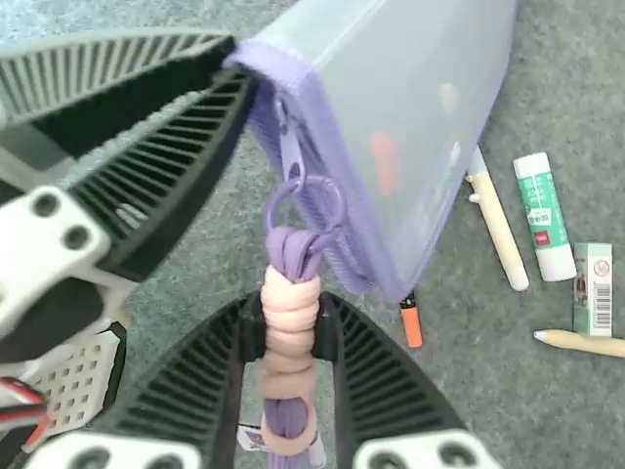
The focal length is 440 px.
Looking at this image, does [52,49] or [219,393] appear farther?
[52,49]

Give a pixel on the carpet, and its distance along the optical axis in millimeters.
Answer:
(469, 401), 289 millimeters

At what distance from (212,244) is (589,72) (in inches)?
10.91

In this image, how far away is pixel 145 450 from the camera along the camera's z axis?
0.235 feet

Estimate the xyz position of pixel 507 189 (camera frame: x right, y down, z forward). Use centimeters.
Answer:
(12.3, -3.1, 29.3)

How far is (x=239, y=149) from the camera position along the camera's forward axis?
293 mm

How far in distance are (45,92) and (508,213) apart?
0.870 ft

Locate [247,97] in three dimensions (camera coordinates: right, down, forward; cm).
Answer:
(-2.1, -3.9, 12.6)

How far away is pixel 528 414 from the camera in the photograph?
28.9cm

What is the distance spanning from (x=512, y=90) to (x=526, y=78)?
0.013 metres

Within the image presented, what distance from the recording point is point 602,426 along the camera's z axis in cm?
28.9

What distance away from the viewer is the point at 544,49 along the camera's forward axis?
29.7 centimetres

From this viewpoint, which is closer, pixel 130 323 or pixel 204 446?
pixel 204 446

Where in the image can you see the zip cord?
(291, 255)

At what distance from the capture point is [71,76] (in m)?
0.117

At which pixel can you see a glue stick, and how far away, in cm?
(544,216), 27.6 cm

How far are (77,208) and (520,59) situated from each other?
11.60 inches

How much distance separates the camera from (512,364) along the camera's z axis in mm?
290

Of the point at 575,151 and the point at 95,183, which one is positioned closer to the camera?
the point at 95,183

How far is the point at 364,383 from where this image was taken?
9.5cm
